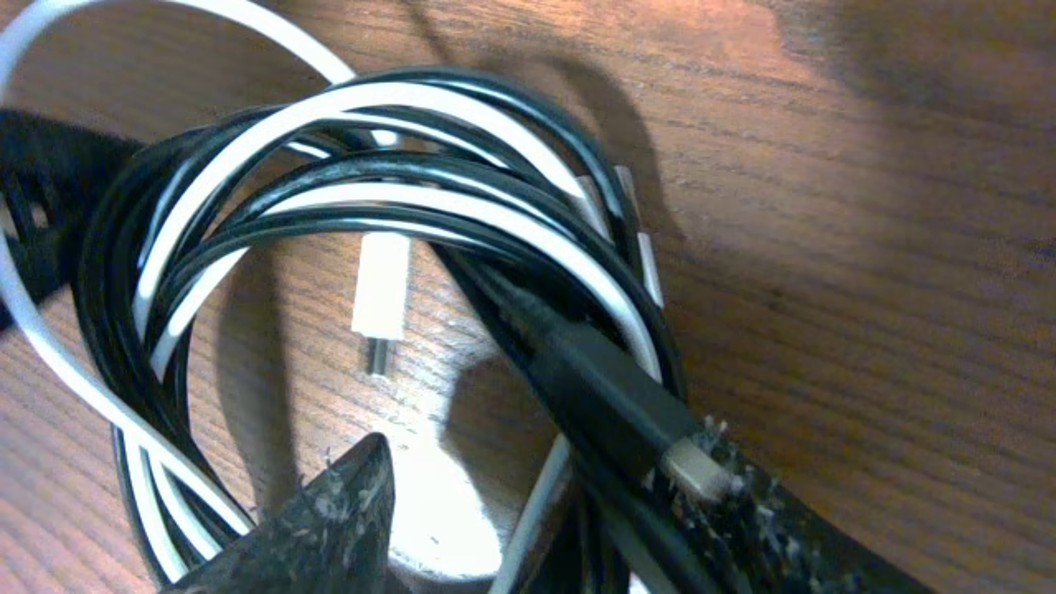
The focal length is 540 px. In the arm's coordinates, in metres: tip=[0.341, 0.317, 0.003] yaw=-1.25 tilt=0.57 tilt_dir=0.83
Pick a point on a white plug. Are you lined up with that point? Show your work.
White plug: at (378, 311)
Going straight down, the gripper lands at: (533, 480)
Error right in the picture ≈ -0.034 m
Error up in the picture ≈ 0.032 m
Picture right, in the arm's axes = (cos(yaw), sin(yaw)) = (cos(-1.25), sin(-1.25)) = (0.315, -0.949)
Picture up, in the arm's axes = (-sin(yaw), cos(yaw)) = (0.949, 0.315)
Move = error right * picture right + error up * picture up = -0.034 * (0.315, -0.949) + 0.032 * (0.949, 0.315) = (0.020, 0.042) m
Target = tip + move = (0.341, 0.317) + (0.020, 0.042) = (0.361, 0.359) m
Length of the move = sqrt(0.020^2 + 0.042^2) = 0.047 m
Lined up (within 0.02 m)? 0.047 >= 0.02, so no
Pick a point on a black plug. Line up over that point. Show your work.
Black plug: at (636, 405)
Going straight down, the gripper lands at: (533, 480)
Error right in the picture ≈ 0.022 m
Error up in the picture ≈ 0.019 m
Picture right, in the arm's axes = (cos(yaw), sin(yaw)) = (cos(-1.25), sin(-1.25)) = (0.315, -0.949)
Picture up, in the arm's axes = (-sin(yaw), cos(yaw)) = (0.949, 0.315)
Move = error right * picture right + error up * picture up = 0.022 * (0.315, -0.949) + 0.019 * (0.949, 0.315) = (0.025, -0.015) m
Target = tip + move = (0.341, 0.317) + (0.025, -0.015) = (0.366, 0.302) m
Length of the move = sqrt(0.025^2 + (-0.015)^2) = 0.029 m
Lined up already (within 0.02 m)? 0.029 >= 0.02, so no
